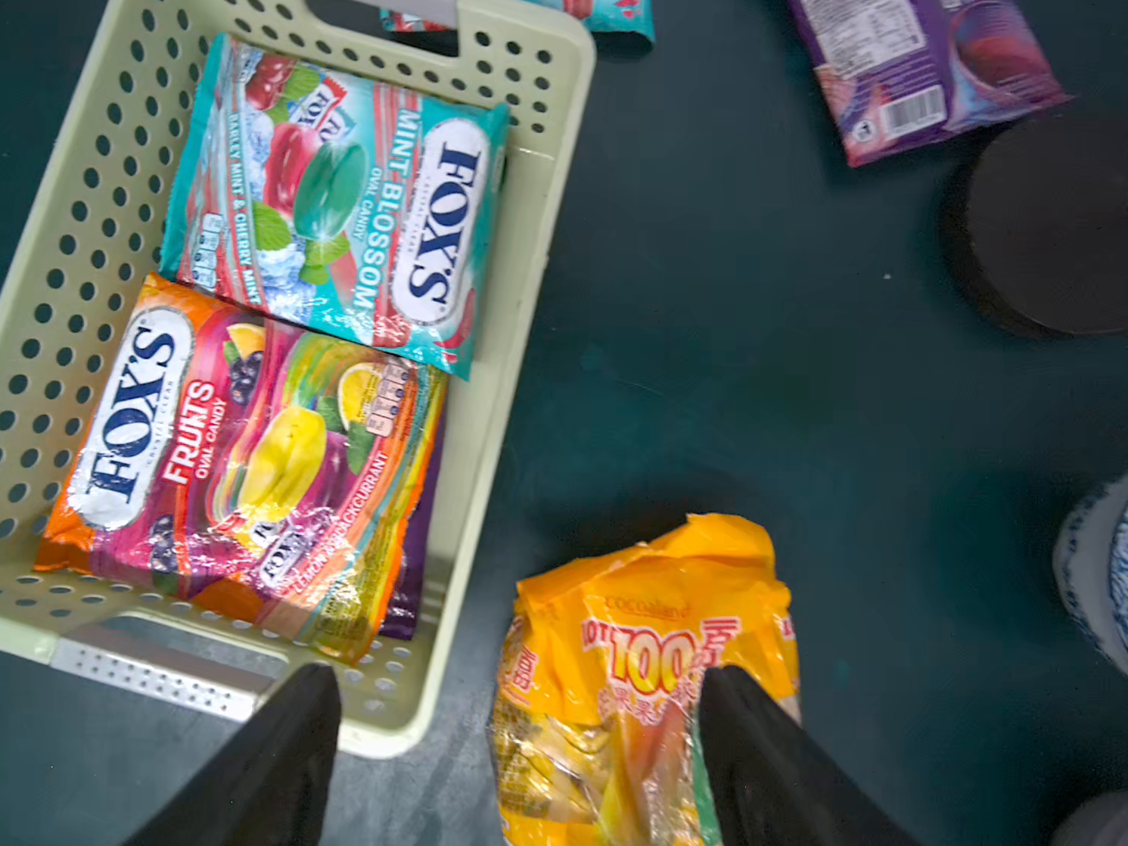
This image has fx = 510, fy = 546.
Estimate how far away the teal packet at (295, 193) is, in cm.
26.5
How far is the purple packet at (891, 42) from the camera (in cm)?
31.1
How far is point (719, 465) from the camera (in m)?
0.294
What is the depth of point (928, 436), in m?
0.299
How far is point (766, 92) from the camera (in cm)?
32.2
